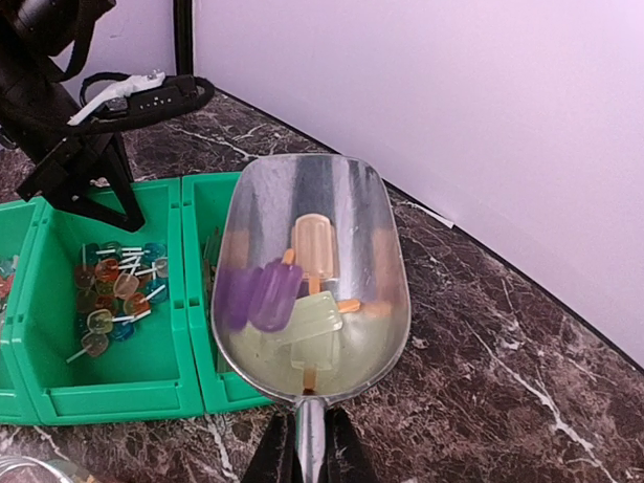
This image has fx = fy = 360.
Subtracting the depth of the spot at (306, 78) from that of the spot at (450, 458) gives -274 mm.
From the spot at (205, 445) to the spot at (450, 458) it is 191 mm.
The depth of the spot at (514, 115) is 343 mm.
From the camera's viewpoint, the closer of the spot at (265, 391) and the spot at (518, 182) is the spot at (265, 391).
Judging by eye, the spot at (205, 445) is 224 mm from the camera.
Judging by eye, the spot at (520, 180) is 373 mm from the camera.
